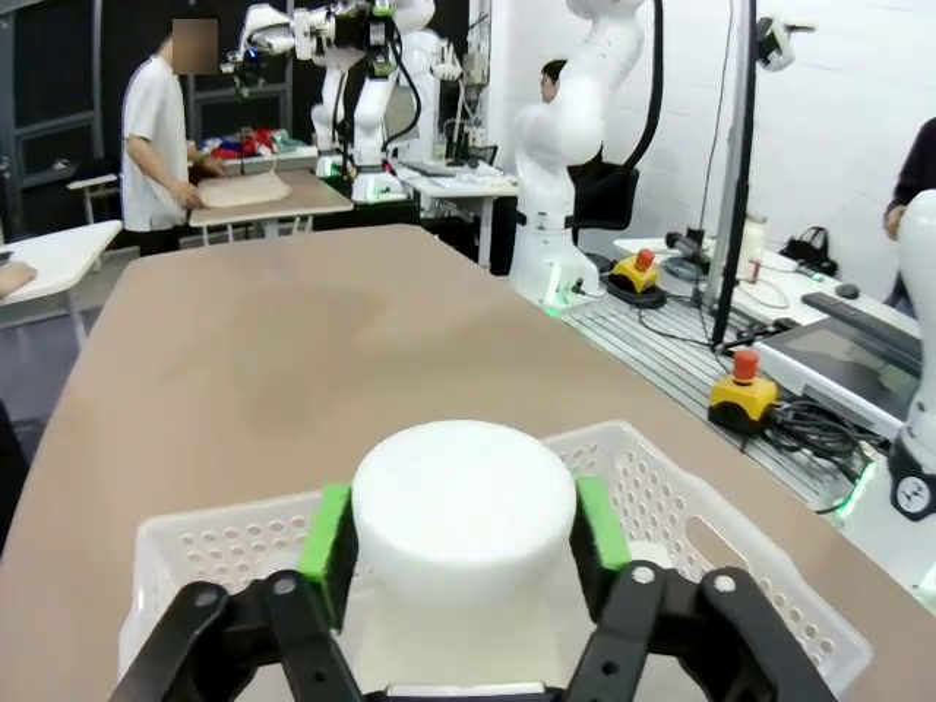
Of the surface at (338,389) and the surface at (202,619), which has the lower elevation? It's the surface at (338,389).
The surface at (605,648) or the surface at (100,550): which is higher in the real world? The surface at (605,648) is higher.
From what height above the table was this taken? It's 251mm up.
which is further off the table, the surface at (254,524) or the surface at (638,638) The surface at (638,638) is higher.
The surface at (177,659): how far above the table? Its height is 169mm.
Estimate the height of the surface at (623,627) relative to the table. It's 173mm up.
